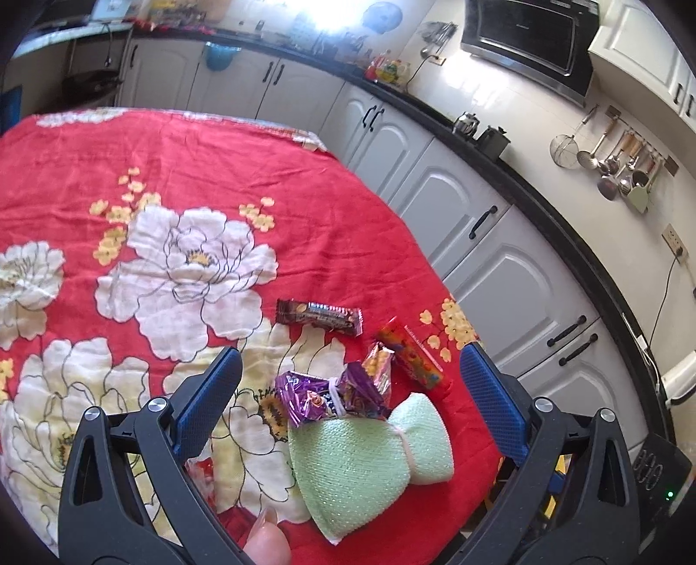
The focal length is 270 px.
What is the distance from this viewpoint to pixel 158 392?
0.419 feet

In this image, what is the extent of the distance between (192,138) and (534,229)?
0.781 metres

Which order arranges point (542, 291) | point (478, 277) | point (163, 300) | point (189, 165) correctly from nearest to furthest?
1. point (163, 300)
2. point (189, 165)
3. point (542, 291)
4. point (478, 277)

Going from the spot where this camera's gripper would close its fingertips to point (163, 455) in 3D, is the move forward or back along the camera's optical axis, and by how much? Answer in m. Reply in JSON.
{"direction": "back", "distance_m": 0.087}

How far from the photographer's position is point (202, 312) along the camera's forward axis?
18.3 cm

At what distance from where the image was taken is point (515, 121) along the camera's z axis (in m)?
1.010

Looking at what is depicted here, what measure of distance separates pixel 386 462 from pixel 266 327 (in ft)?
0.443

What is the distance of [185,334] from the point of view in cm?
16.5

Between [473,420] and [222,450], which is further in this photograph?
[473,420]

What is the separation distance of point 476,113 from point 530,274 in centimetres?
112.8

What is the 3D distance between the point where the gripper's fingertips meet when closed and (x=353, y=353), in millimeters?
105

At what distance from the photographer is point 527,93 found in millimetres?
908

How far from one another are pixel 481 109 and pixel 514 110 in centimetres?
21.0

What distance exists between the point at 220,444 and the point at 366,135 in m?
1.290

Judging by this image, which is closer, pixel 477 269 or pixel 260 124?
pixel 260 124

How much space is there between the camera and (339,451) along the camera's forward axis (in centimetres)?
13.9

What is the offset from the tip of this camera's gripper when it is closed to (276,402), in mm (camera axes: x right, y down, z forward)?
(-50, 53, 38)

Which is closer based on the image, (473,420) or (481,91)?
(473,420)

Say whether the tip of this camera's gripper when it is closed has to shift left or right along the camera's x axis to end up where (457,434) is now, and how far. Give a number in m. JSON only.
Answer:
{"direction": "right", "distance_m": 0.110}

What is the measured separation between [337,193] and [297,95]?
1.243m

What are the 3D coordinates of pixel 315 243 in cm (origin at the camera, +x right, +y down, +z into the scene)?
(-3.6, -3.9, 30.3)

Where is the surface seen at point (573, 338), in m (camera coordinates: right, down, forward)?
(0.564, 0.153, 0.477)

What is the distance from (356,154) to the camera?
1.209m

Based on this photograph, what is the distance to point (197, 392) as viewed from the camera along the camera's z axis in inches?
2.92

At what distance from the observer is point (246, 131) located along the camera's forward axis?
434mm

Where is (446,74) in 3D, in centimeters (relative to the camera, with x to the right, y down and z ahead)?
(64.8, -133.1, 130.5)

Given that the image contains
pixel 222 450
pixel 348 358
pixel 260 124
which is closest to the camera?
pixel 222 450
